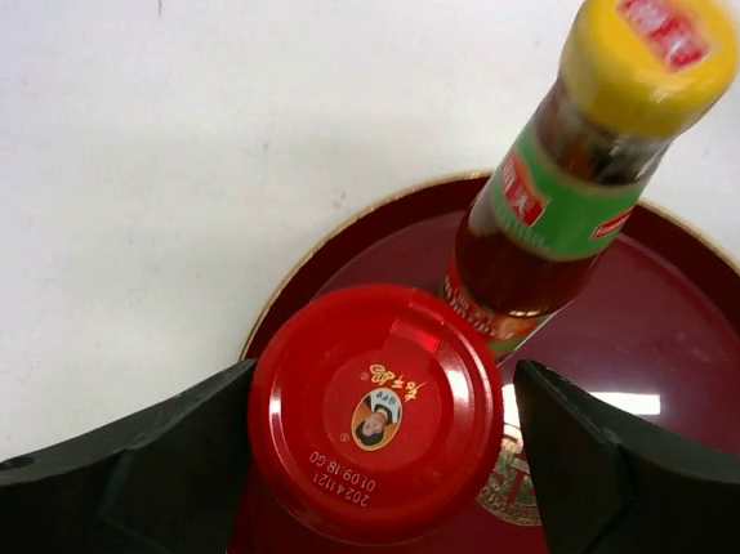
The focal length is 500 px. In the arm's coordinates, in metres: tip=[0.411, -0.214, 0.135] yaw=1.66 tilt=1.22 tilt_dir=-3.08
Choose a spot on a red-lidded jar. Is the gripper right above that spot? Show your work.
Red-lidded jar: at (374, 432)
Where the gripper would land: (387, 372)
Gap right in the image ≈ -0.004 m
Gap up in the image ≈ -0.020 m
Image right, in the arm's axes = (cos(yaw), sin(yaw)) = (cos(1.66), sin(1.66)) = (-0.089, 0.996)
Image up, in the arm's axes = (-sin(yaw), cos(yaw)) = (-0.996, -0.089)
Move = gap right * image right + gap up * image up = -0.004 * (-0.089, 0.996) + (-0.020) * (-0.996, -0.089) = (0.020, -0.002) m
New position = tip + move = (0.411, -0.214) + (0.020, -0.002) = (0.431, -0.216) m
Distance to move = sqrt(0.020^2 + (-0.002)^2) = 0.02010 m
Lined up (within 0.02 m)? 0.02010 >= 0.02, so no
